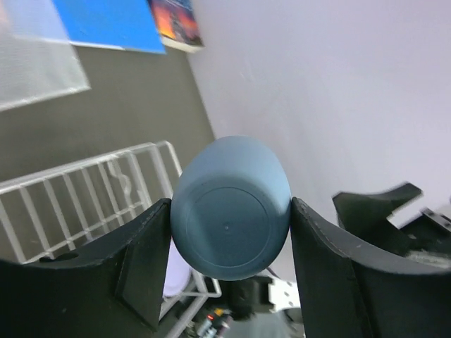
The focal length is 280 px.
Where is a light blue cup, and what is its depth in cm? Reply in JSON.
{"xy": [232, 196], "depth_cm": 11.8}
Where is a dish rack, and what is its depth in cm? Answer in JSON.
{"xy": [55, 209], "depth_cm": 37.5}
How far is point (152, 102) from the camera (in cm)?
58.3
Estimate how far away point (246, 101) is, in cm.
75.0
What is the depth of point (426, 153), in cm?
60.4
